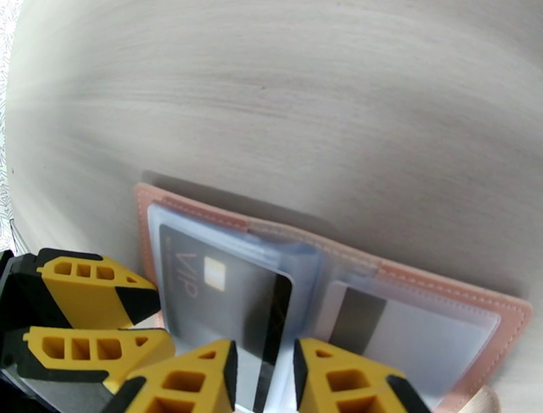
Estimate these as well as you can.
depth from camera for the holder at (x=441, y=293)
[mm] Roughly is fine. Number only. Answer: 70
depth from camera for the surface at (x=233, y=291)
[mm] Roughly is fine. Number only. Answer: 91
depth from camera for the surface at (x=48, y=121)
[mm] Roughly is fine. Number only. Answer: 166
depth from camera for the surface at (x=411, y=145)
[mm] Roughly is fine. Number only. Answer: 66
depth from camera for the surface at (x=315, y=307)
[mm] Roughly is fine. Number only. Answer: 88
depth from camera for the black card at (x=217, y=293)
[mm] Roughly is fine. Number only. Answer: 95
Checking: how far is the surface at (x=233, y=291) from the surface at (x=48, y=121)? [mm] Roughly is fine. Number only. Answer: 208
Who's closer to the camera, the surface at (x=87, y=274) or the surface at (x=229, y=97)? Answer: surface at (x=229, y=97)
